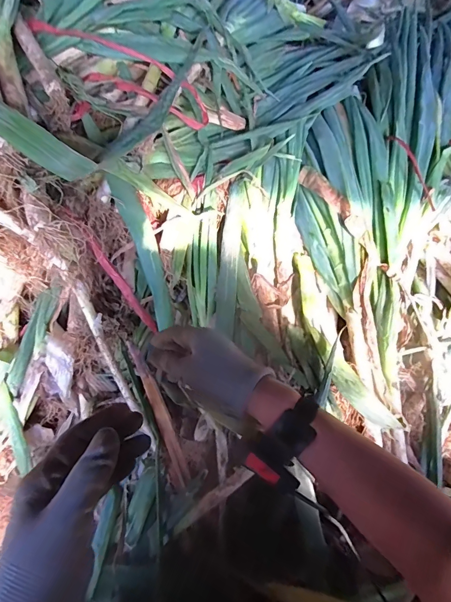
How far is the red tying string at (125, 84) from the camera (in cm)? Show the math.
Opposite edges: (28, 25), (205, 109)
True span ≈ 30.8 cm
Span in the image = √((205 - 28)² + (109 - 25)²) = 196 px
Focal length ≈ 360 px
Depth = focal length · true span / span in the image = 360 · 30.8 / 196 = 56.6 cm
